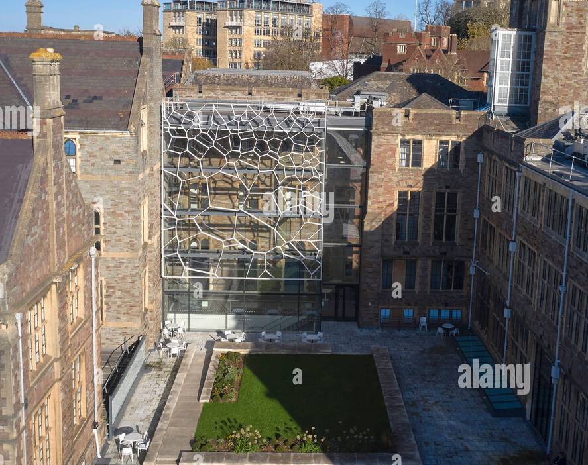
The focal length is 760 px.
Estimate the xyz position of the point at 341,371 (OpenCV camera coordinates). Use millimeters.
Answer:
(1872, 5526, 30214)

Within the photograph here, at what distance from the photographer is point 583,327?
850 inches

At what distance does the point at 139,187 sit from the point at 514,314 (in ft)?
50.1

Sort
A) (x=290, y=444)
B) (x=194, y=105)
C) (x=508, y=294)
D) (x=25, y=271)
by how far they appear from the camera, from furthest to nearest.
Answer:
(x=194, y=105), (x=508, y=294), (x=290, y=444), (x=25, y=271)

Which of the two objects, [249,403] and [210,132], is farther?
[210,132]

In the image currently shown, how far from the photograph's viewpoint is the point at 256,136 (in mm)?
33843

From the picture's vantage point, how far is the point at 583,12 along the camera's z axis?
1255 inches

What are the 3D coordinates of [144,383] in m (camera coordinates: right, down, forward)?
(-5.80, 5.89, 29.57)

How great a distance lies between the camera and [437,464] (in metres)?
23.5

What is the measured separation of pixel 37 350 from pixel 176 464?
7439 millimetres

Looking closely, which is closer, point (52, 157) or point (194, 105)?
point (52, 157)

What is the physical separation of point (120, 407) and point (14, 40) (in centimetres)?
1670

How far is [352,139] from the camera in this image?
113 ft

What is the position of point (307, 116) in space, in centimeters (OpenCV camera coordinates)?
(61, -506, 3330)

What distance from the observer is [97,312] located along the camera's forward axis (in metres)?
23.8

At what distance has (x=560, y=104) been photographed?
32.4 metres

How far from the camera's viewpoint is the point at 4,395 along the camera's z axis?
15.9 metres

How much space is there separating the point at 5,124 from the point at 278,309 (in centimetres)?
1422

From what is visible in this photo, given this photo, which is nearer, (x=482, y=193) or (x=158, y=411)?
(x=158, y=411)

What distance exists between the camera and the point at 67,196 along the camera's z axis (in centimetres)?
1982

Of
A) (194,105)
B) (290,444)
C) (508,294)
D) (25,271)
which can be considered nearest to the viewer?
(25,271)

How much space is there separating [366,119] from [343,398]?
13117mm

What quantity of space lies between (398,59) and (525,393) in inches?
2059
